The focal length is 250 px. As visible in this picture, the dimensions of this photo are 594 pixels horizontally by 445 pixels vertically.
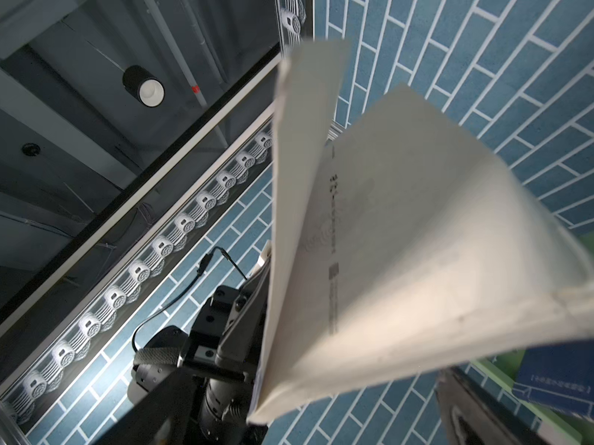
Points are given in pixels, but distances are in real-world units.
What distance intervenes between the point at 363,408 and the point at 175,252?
22.66 inches

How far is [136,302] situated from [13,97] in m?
1.551

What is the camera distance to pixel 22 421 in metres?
0.578

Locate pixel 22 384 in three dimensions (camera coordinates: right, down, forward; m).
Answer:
(-0.636, 0.352, 0.603)

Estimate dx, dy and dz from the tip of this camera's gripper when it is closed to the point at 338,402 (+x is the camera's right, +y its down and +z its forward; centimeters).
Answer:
(9.0, 32.1, 44.6)

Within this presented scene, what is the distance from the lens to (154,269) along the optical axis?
0.664m

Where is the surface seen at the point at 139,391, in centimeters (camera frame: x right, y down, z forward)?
(-14.2, 14.4, 23.0)

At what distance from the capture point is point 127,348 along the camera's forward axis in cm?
60.8

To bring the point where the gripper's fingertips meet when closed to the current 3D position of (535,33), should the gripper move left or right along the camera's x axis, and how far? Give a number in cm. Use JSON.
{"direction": "right", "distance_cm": 31.1}

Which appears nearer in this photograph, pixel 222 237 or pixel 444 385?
pixel 444 385

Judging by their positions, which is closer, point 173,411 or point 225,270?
point 173,411

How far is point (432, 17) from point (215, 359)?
1.705ft

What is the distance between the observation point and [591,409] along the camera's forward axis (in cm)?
15.7

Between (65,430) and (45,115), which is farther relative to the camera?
(45,115)

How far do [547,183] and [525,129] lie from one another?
0.379ft

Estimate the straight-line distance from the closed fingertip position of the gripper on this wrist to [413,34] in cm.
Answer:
52.7

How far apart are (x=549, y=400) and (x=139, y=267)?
77.8 cm

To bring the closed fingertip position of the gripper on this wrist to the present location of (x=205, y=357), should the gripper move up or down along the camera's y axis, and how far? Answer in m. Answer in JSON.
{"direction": "down", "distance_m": 0.033}

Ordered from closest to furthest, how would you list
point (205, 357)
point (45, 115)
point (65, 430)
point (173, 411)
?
point (173, 411), point (205, 357), point (65, 430), point (45, 115)

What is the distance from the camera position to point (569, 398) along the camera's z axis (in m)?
0.172

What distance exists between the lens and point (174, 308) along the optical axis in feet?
2.062

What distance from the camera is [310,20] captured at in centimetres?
55.6

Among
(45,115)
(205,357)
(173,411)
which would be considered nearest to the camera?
(173,411)

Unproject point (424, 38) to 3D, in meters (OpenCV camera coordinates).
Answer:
(0.215, -0.289, 0.421)

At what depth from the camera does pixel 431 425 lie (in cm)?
51.2

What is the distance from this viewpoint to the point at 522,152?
1.429ft

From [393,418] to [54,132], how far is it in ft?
7.239
